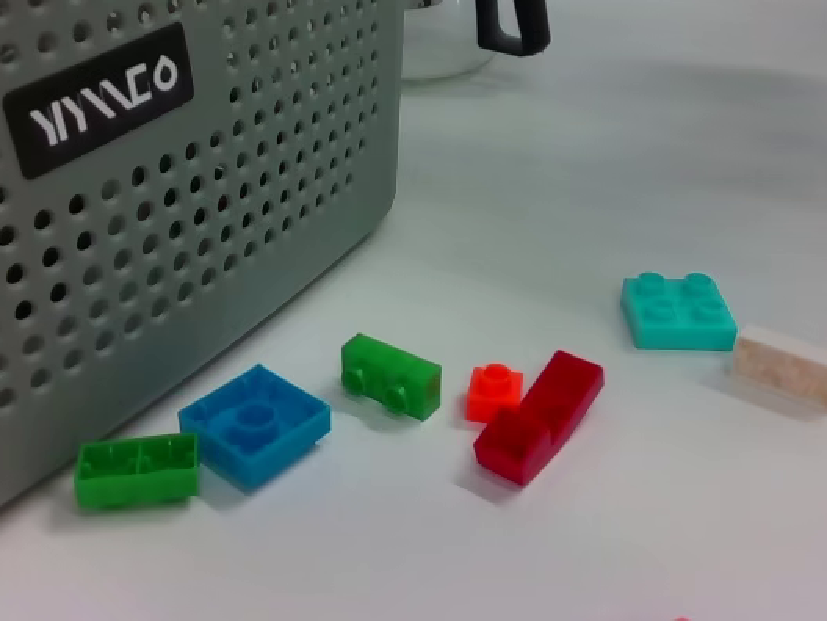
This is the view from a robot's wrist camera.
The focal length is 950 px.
<question>What size is the green block at (386,374) along its longest edge (cm)? A rough figure will do. Return JSON.</question>
<answer>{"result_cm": 3}</answer>
<question>teleop here, will the green block at (386,374) fit between the pads at 2.9 centimeters open? Return JSON.</question>
<answer>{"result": true}</answer>
<question>Compare the grey perforated storage bin at (135,71) with the blue block at (256,424): which one is closer to the camera? Return JSON.</question>
<answer>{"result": "grey perforated storage bin"}</answer>
